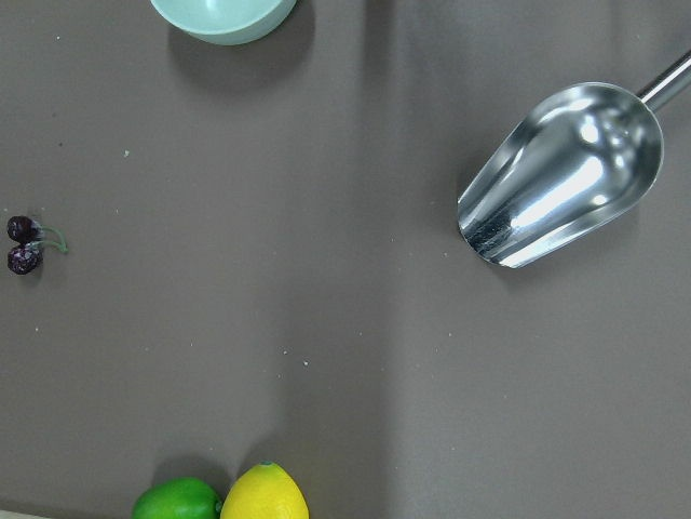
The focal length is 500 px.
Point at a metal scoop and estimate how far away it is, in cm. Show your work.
Position in the image: (581, 159)
Endpoints: (551, 97), (615, 217)
Size in pixels = √((615 − 551)² + (217 − 97)²) = 136 px
Real size ≈ 9.7 cm
Distance = focal length × real size ÷ size in pixels = 500 × 9.7 ÷ 136 = 35.7 cm
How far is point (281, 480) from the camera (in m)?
0.369
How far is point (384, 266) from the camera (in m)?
0.403
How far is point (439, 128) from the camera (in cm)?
40.5
